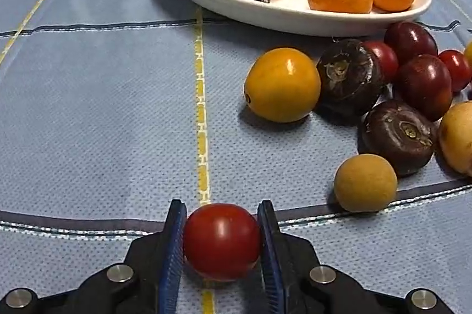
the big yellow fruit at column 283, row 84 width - 3.8cm.
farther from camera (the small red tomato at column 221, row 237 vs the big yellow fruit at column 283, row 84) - The big yellow fruit.
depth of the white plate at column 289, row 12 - 19.4cm.
